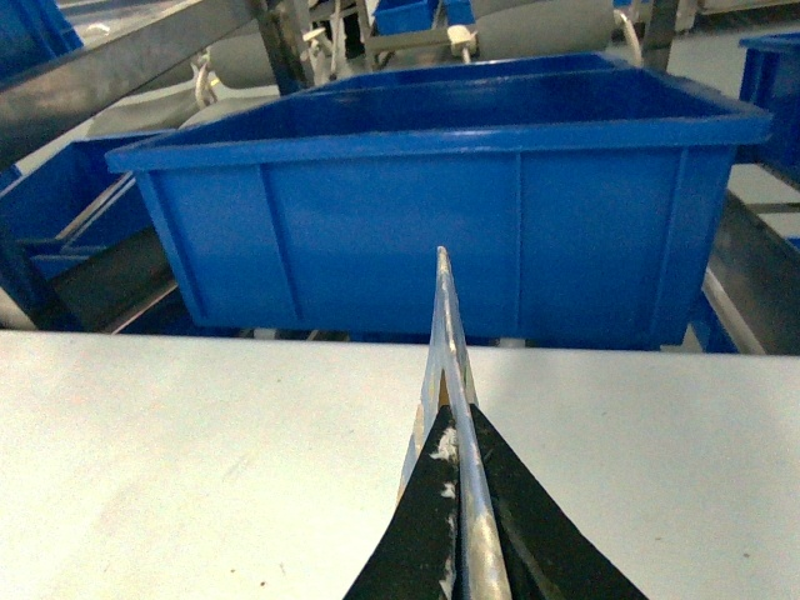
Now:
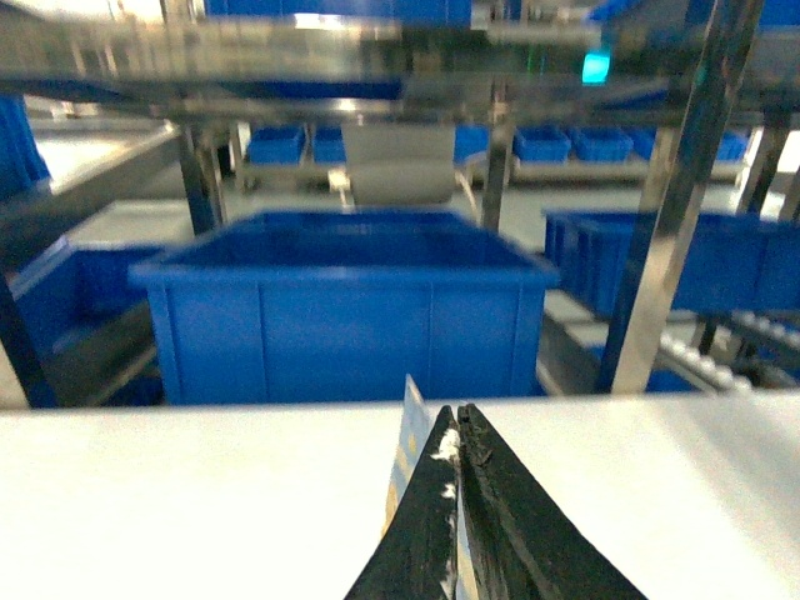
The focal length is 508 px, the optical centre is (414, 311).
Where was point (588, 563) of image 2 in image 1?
on the gripper
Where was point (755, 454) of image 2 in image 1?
out of view
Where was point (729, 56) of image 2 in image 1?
out of view
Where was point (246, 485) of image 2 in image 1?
[226, 452]
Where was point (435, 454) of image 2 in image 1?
on the gripper
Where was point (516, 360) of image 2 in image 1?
[668, 271]
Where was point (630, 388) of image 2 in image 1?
out of view
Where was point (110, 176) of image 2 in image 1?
[150, 38]
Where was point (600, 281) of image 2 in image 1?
out of view
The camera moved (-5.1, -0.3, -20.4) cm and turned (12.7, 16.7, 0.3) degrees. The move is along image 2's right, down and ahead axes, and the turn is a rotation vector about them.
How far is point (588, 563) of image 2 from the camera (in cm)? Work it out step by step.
Same point in image 1: it moves with the camera, so can't triangulate
Depth ≈ 6.3 cm
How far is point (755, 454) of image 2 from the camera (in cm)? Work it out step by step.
Same point in image 1: out of view, so can't triangulate
Depth ≈ 48.1 cm
